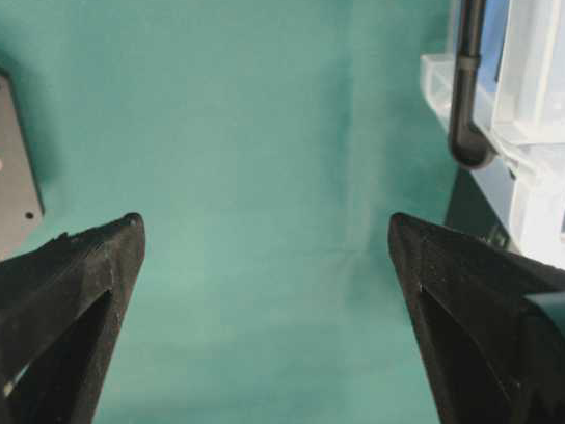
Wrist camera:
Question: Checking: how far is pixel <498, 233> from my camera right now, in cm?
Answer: about 35 centimeters

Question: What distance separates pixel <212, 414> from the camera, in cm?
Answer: about 51 centimeters

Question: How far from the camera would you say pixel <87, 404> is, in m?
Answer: about 0.13 meters

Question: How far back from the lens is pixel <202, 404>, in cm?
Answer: about 51 centimeters

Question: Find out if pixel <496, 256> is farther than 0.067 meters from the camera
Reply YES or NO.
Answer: YES

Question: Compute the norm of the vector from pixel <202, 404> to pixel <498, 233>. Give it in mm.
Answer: about 270 millimeters

